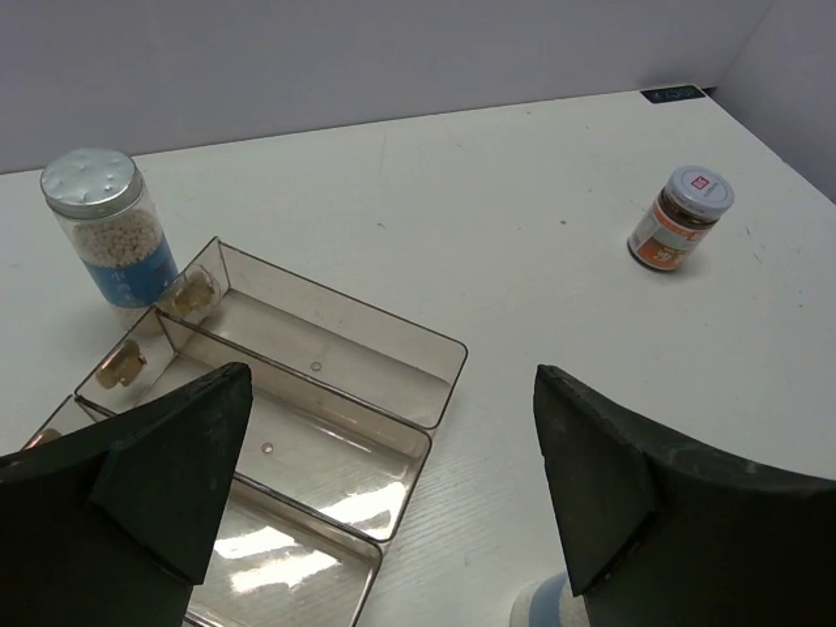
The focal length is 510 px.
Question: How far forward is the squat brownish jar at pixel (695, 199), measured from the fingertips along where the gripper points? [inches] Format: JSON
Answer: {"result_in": 12.0}

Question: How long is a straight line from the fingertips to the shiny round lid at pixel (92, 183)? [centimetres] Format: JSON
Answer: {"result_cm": 28.3}

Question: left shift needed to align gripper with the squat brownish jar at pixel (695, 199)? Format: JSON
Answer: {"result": false}

